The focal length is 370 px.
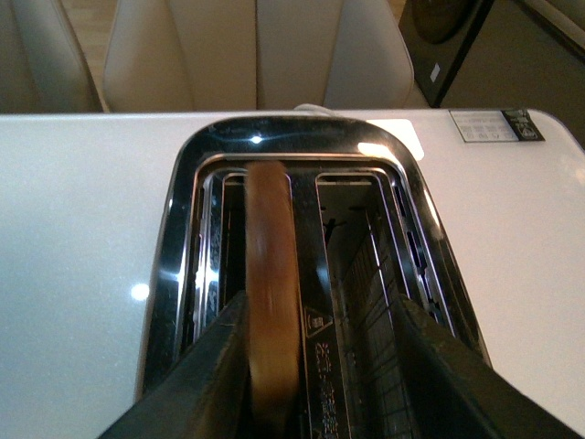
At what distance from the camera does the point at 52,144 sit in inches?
18.21

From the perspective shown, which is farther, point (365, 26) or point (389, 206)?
point (365, 26)

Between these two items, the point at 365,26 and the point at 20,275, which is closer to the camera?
the point at 20,275

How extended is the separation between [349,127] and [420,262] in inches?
3.90

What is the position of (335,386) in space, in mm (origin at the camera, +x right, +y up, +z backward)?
(17, -66, -146)

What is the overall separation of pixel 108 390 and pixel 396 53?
0.603 m

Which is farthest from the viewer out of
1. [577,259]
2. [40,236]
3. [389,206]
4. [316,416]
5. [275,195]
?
[577,259]

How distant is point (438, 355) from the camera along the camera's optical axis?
0.075 metres

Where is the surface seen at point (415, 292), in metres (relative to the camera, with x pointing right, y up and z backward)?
(0.060, -0.033, -0.178)

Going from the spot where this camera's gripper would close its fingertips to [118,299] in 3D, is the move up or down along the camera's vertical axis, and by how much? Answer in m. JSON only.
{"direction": "down", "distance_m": 0.052}

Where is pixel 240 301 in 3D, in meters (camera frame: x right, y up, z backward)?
(-0.013, -0.020, -0.093)

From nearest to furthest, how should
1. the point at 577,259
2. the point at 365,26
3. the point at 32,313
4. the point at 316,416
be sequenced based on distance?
the point at 316,416
the point at 32,313
the point at 577,259
the point at 365,26

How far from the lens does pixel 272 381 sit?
3.49 inches

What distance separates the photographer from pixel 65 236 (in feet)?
1.282

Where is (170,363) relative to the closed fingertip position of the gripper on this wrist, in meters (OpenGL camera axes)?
(-0.058, -0.034, -0.047)

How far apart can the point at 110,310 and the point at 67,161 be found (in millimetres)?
217

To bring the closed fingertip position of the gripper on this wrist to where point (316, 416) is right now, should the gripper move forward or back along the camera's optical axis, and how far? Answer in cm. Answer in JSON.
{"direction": "forward", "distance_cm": 4.0}

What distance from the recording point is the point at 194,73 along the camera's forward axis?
2.029 feet

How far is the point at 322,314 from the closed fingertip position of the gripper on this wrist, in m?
0.065

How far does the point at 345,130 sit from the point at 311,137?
0.078 ft

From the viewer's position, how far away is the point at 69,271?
36.8 centimetres

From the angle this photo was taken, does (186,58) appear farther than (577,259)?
Yes

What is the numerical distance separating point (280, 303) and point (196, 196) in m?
0.118

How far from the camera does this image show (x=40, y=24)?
52.9 cm

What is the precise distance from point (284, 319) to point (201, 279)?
8.7 centimetres

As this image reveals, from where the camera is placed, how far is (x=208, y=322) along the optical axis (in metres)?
0.160

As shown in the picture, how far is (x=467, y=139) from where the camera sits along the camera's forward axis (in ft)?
1.738
